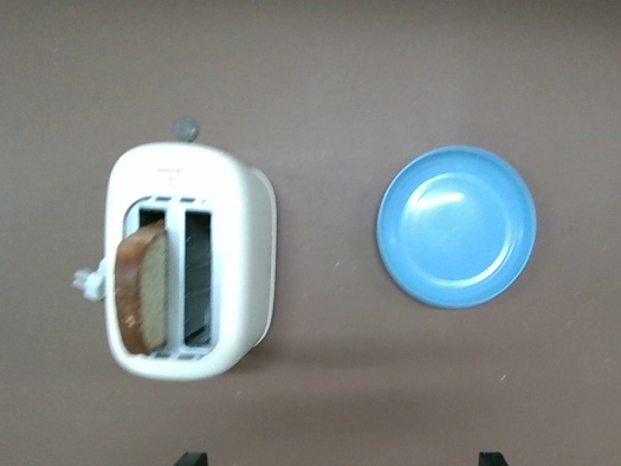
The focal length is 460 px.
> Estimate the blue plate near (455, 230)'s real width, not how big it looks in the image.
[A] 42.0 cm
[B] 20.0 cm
B
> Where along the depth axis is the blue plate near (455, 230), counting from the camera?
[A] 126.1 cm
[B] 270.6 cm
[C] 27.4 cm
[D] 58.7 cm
D
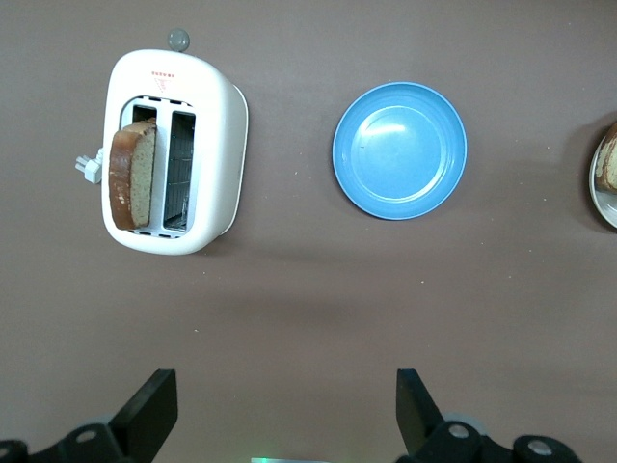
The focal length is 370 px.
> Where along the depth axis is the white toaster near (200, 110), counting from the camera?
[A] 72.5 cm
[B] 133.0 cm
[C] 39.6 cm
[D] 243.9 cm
C
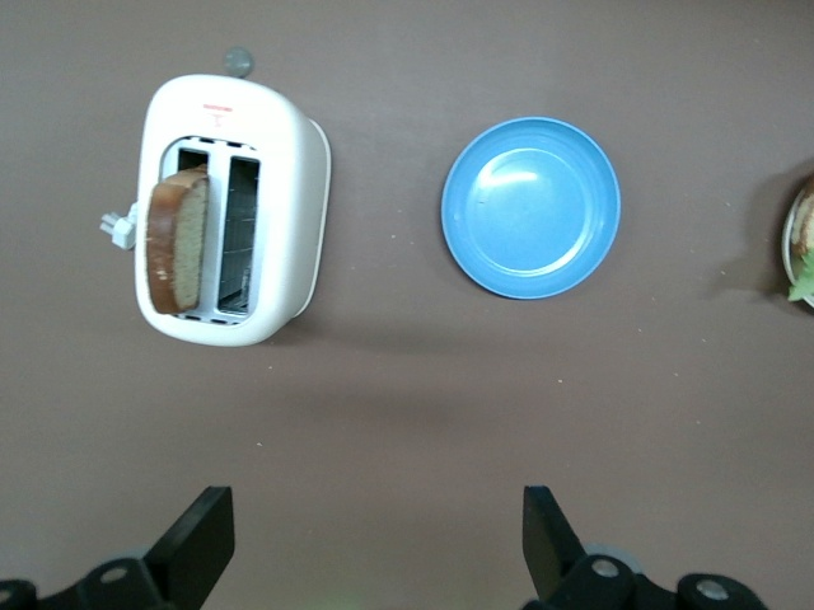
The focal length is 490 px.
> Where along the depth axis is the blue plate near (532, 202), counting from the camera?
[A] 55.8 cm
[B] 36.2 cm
A
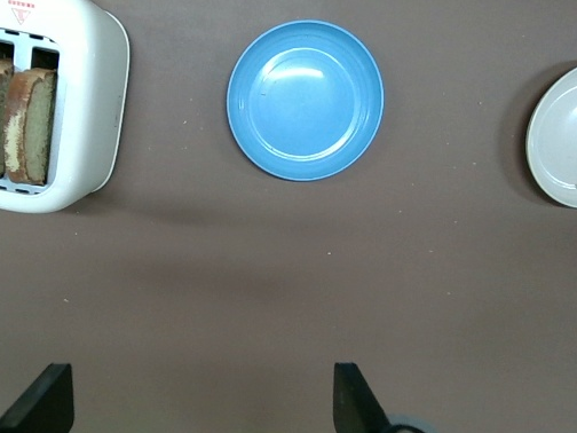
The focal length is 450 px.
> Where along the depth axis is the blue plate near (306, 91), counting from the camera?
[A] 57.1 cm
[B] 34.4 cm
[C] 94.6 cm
A
